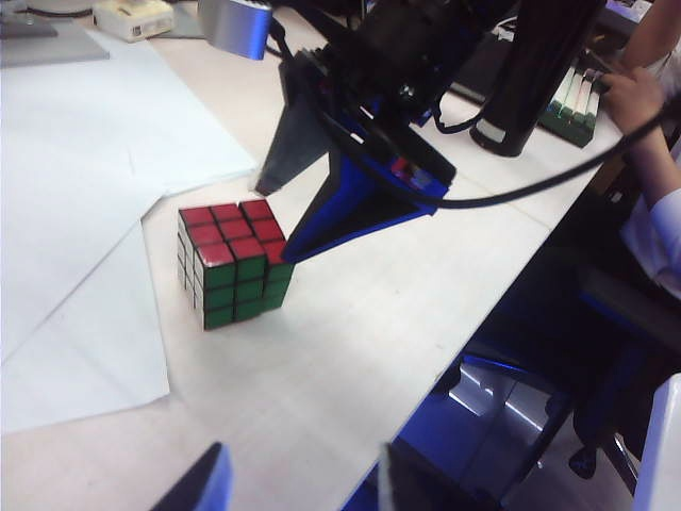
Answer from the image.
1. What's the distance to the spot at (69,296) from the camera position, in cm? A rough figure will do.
about 30 cm
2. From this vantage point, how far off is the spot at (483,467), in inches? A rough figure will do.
about 46 in
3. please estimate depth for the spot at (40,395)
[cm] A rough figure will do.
about 26 cm
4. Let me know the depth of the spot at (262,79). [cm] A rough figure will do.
about 60 cm
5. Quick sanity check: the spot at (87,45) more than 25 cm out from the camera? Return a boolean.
true
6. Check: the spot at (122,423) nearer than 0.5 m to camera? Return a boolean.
true
